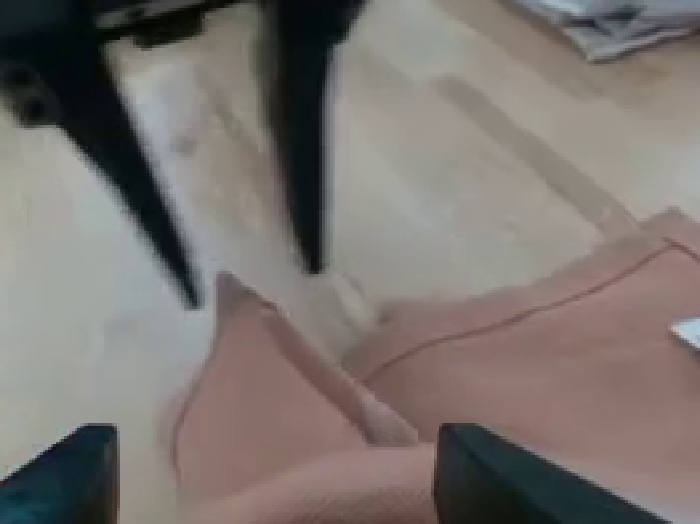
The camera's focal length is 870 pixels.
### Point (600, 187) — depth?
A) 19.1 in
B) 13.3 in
B) 13.3 in

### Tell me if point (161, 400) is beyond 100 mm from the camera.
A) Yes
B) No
A) Yes

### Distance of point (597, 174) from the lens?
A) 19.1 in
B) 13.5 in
B) 13.5 in

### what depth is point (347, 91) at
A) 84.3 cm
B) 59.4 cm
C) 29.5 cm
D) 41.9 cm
D) 41.9 cm

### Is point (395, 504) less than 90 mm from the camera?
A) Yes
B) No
B) No

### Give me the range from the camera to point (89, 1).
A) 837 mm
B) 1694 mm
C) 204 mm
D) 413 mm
C) 204 mm

